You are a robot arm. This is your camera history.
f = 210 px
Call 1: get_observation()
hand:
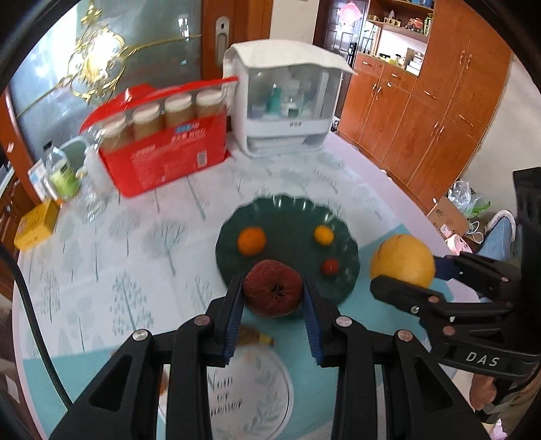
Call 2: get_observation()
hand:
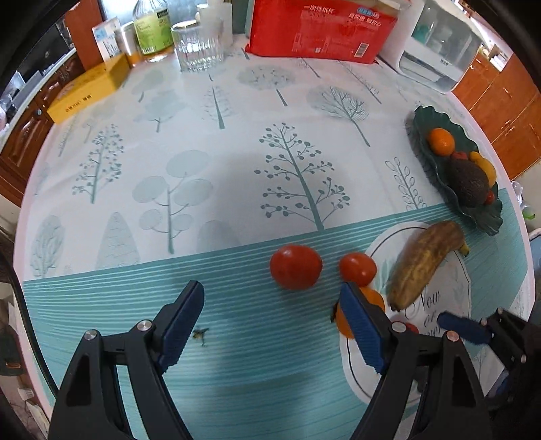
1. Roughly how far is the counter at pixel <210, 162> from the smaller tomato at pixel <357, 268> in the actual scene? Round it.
6 inches
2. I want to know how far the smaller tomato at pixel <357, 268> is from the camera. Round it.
6 inches
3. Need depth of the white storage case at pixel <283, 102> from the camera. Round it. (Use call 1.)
17 inches
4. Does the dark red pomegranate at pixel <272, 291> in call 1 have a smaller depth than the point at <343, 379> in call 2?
Yes
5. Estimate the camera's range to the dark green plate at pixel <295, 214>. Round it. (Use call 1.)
16 inches
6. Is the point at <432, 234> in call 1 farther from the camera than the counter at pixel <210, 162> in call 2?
Yes
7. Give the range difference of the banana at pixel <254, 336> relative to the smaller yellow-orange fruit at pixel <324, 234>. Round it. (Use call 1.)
-4 inches
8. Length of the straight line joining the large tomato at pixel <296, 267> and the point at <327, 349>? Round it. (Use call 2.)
3 inches
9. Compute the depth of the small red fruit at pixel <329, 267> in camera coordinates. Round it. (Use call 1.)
13 inches
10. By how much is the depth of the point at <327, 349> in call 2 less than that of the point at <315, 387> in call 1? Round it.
3 inches
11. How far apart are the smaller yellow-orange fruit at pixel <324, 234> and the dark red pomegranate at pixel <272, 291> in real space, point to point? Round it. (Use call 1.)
11 inches
